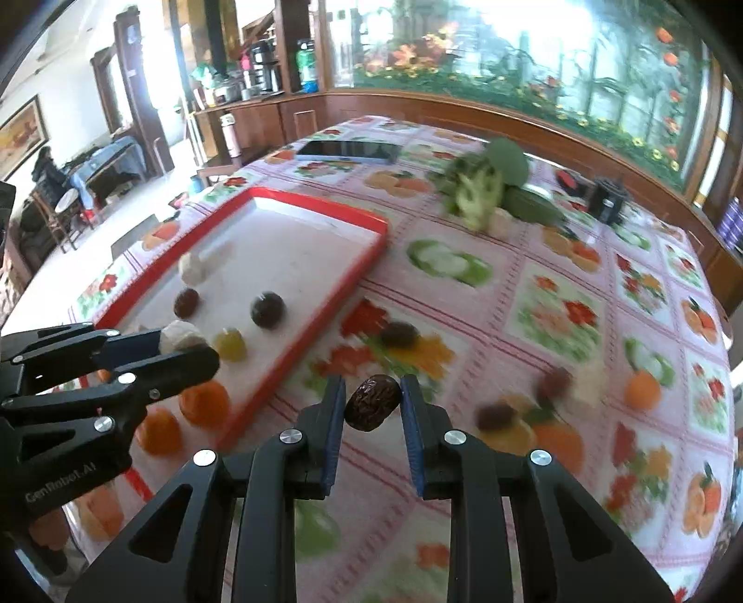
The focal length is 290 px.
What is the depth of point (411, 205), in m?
0.318
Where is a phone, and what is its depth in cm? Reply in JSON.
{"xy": [360, 151], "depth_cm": 40.8}
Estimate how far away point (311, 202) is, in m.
0.285
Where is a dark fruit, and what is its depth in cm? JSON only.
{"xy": [377, 396], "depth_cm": 11.2}
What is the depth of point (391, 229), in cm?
28.9
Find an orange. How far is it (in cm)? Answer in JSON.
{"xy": [558, 438], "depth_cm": 15.1}
